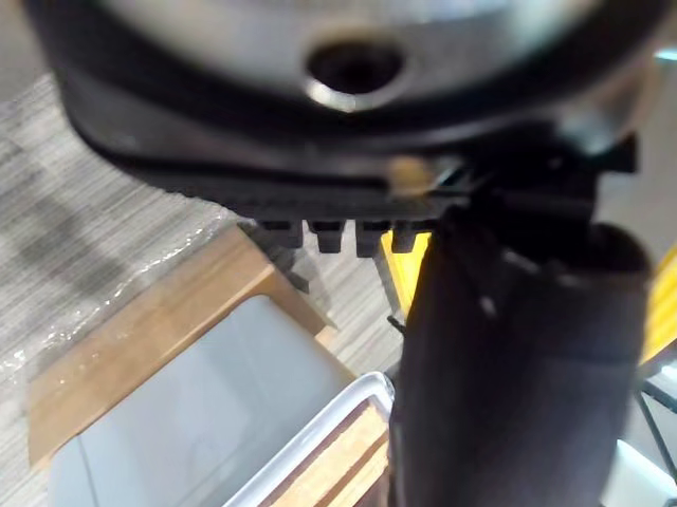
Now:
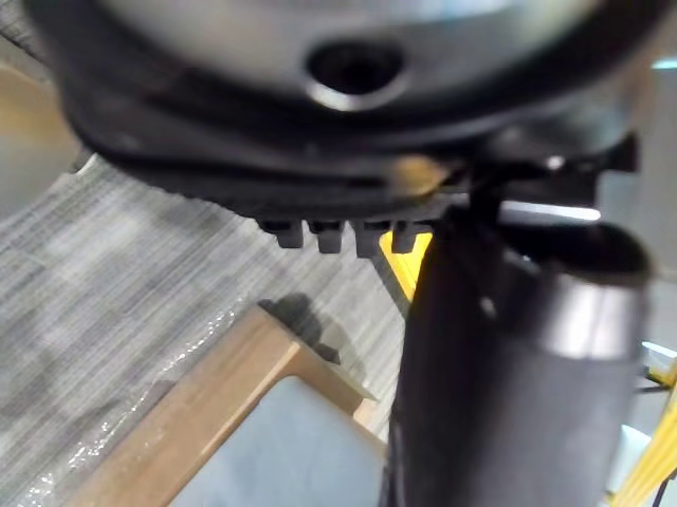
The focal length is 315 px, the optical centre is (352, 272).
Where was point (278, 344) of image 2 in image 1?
[253, 266]
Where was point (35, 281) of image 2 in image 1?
[13, 162]
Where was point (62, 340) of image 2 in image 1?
[38, 227]
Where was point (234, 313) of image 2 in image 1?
[212, 229]
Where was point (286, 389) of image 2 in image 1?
[256, 305]
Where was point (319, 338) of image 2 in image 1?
[292, 267]
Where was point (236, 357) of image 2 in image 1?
[211, 271]
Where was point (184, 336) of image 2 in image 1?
[161, 243]
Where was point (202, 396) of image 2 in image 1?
[176, 301]
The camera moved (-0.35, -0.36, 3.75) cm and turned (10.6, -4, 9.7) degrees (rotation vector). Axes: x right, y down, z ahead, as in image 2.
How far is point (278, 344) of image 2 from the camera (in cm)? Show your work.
Match in image 1: (253, 266)
Lens distortion: small
Corrected for the turn = (253, 266) rotated by (-10.6, 4, -9.7) degrees = (280, 339)
Shift in y = 339 - 344 = -5 px, too small to triangulate
Depth ≈ 64.7 cm
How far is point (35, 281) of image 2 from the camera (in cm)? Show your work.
Match in image 1: (13, 162)
Lens distortion: too large to triangulate
Depth ≈ 53.9 cm
